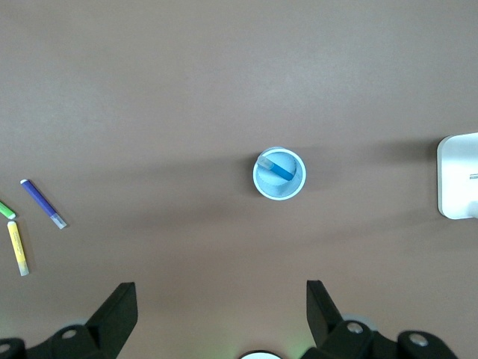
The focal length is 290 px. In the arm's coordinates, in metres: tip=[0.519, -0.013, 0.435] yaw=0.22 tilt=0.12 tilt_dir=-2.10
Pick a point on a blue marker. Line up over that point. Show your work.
Blue marker: pixel (264, 162)
Where the gripper would land: (251, 165)
Gap right in the picture ≈ 0.027 m
Gap up in the picture ≈ 0.007 m
Picture right, in the arm's axes = (cos(yaw), sin(yaw)) = (cos(0.22), sin(0.22)) = (0.976, 0.218)
Picture up, in the arm's axes = (-sin(yaw), cos(yaw)) = (-0.218, 0.976)
Move = gap right × picture right + gap up × picture up = 0.027 × (0.976, 0.218) + 0.007 × (-0.218, 0.976) = (0.025, 0.013) m
Goal = tip + move = (0.519, -0.013) + (0.025, 0.013) = (0.544, 0.000) m
Distance to move = √(0.025² + 0.013²) = 0.028 m
Lined up before the move (within 0.02 m)? 0.028 ≥ 0.02, so no
